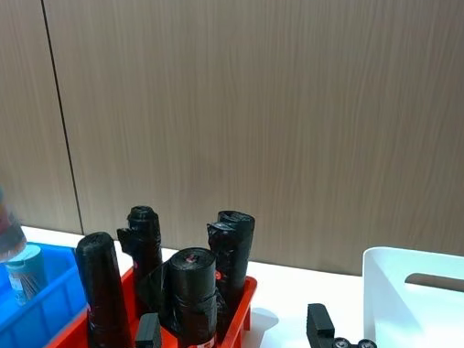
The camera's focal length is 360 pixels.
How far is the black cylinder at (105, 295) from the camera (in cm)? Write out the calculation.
Physical size ≈ 3.7 cm
Opposite edges: (86, 298), (122, 293)
Apparent size = sqrt((122 - 86)^2 + (298 - 293)^2) = 36 px
Distance from the camera = focal length * physical size / apparent size = 360 * 3.7 / 36 = 37.0 cm
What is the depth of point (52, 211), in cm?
76.8
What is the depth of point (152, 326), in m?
0.149
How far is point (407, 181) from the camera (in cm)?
52.8
